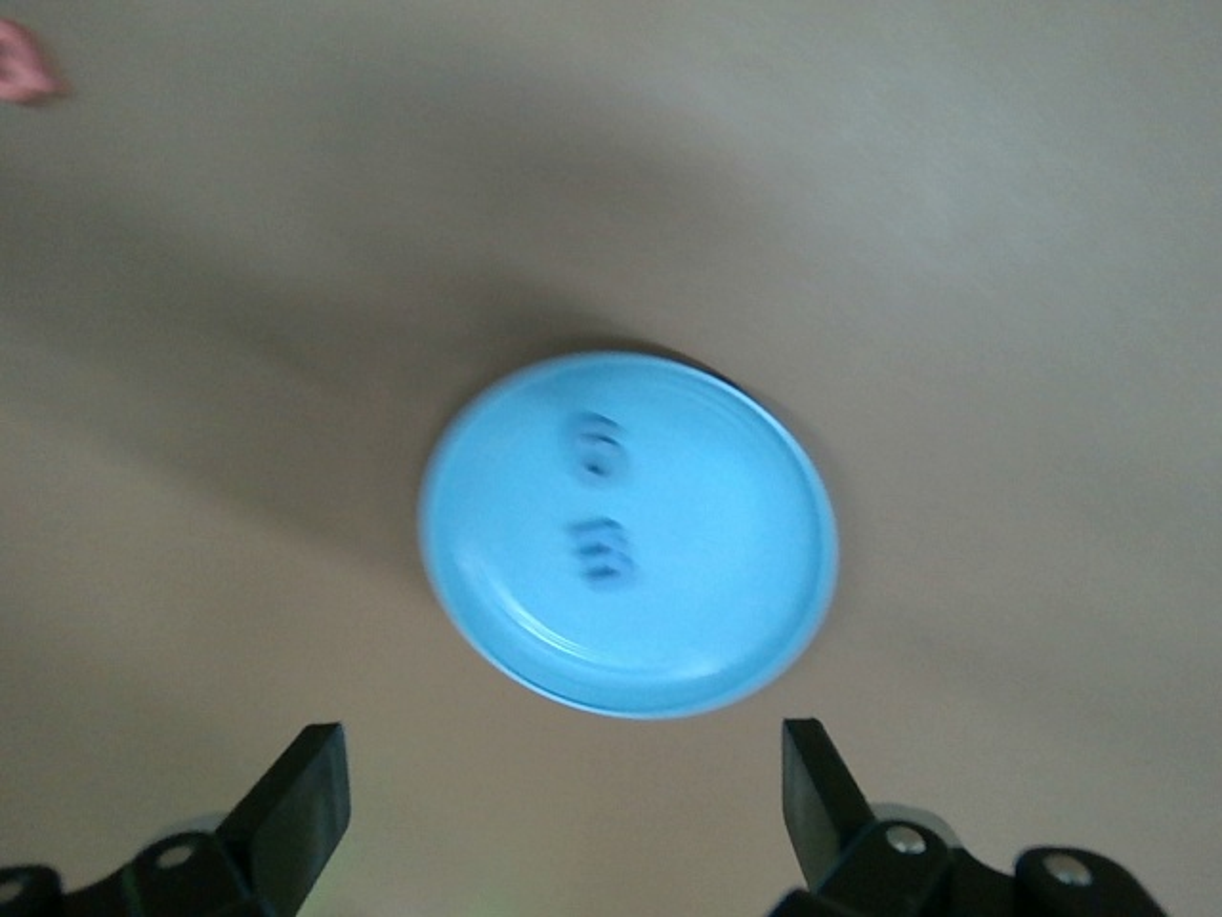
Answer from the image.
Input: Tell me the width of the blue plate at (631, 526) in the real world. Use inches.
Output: 7.8 in
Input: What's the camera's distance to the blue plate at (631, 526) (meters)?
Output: 0.369 m
